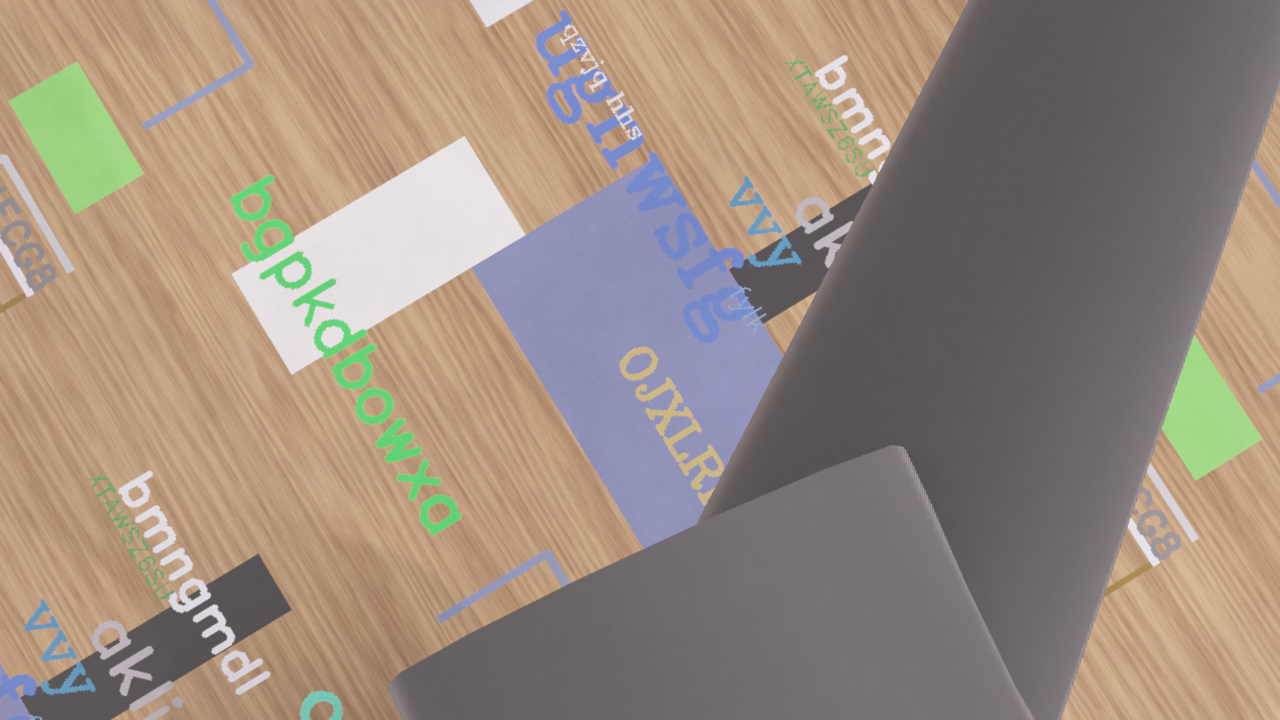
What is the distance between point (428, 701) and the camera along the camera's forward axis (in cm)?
23.4

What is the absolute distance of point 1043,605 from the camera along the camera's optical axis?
0.826ft

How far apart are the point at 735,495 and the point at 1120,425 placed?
0.153ft

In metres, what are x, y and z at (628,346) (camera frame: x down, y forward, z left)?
(-0.003, 0.600, 0.003)

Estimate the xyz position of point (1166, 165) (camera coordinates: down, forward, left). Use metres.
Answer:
(-0.024, 0.298, -0.066)

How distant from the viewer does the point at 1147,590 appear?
0.592 meters

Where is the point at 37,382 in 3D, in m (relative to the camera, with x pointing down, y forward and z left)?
(0.006, 0.598, 0.151)

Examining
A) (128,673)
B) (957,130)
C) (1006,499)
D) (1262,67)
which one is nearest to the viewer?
(1006,499)

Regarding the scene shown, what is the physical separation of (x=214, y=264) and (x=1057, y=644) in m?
0.384

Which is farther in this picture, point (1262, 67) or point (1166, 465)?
point (1166, 465)

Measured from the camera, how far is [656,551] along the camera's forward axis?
222mm

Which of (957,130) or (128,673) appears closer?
(957,130)

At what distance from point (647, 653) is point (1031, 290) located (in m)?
0.079

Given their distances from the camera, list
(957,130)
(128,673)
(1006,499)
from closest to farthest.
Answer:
(1006,499) < (957,130) < (128,673)

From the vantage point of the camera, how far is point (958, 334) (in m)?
0.268

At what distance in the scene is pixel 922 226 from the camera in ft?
0.935

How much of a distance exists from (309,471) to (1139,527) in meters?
0.207

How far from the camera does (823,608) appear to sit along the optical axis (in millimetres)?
224

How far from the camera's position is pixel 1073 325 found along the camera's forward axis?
27.4 cm

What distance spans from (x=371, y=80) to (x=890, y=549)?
1.313 ft

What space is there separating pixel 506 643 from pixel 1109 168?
10.9 cm

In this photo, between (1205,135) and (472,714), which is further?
(1205,135)

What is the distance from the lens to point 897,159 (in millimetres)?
307
